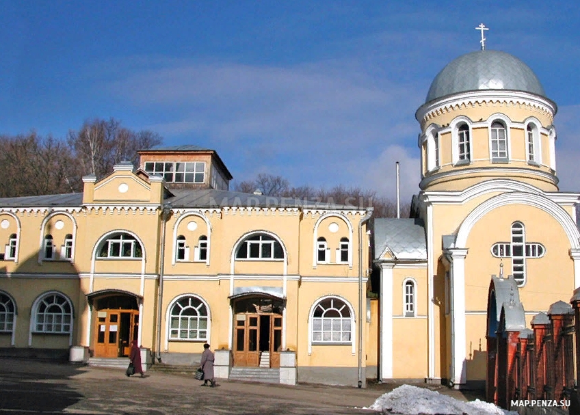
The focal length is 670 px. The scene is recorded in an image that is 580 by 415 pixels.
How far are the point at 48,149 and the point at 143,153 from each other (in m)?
16.2

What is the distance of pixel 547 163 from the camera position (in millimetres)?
28938

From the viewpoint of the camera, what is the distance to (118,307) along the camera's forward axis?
26.5m

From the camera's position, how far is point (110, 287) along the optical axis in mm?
26062

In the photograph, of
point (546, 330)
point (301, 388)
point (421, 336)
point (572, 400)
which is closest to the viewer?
point (572, 400)

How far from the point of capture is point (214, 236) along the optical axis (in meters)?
26.6

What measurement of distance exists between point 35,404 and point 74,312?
41.9 feet

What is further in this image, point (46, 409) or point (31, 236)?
point (31, 236)

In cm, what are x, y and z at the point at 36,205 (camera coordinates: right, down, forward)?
(-1017, -8, 2709)

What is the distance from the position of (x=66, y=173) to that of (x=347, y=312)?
82.6ft

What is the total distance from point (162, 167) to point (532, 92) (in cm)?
1720

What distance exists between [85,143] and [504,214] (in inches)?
1237

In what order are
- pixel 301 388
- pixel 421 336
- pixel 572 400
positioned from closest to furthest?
pixel 572 400
pixel 301 388
pixel 421 336

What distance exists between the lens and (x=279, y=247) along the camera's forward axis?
26.2 metres

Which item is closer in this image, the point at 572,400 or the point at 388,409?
the point at 572,400

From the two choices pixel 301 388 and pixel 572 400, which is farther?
pixel 301 388

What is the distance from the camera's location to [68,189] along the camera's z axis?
42781 millimetres

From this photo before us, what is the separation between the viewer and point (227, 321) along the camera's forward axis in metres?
25.6

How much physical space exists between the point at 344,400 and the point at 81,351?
34.2ft

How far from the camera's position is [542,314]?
51.5 feet

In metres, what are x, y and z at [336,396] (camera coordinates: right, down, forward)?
(1.41, 5.78, 20.59)

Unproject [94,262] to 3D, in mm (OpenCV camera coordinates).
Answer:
(-7605, 2131, 26281)

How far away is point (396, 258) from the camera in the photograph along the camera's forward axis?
27266 millimetres
